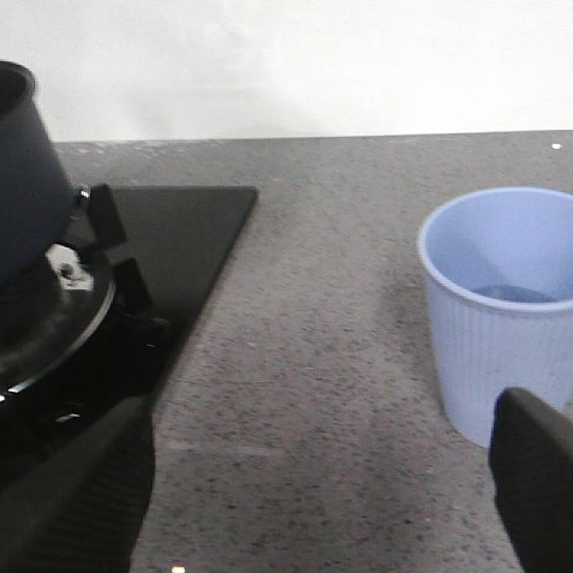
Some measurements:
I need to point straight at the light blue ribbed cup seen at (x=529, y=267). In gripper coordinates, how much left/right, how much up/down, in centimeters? 9.6 right, 2.5 down
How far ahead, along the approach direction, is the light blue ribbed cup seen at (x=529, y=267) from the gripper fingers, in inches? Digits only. 6.6
